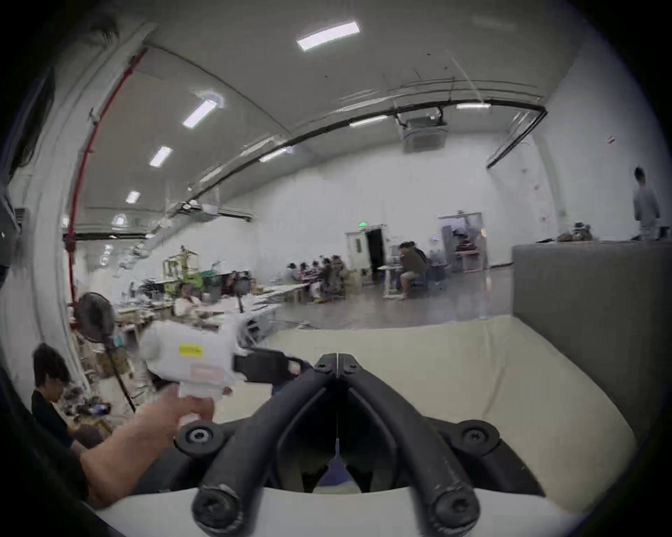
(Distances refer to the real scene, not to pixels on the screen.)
Give an estimate of the distance between point (176, 155) and point (216, 294).
Answer: around 536 cm
Give an estimate of the distance between point (466, 325) and point (334, 276).
Answer: around 404 cm
Give an estimate of the distance between point (343, 208) and point (369, 256).
Answer: around 212 cm
Point (478, 122) nearer to the lens than point (466, 325)? Reply YES or NO.
Answer: NO
Seen from the camera, which is farther off, point (334, 276) or point (343, 208)?
Answer: point (343, 208)
Range to point (216, 294)?
Answer: around 243 cm
Tell me the distance from the viewpoint to point (176, 155).
Answer: around 416 cm
From where this photo was taken, how far away is point (369, 256)?
Answer: around 745 cm
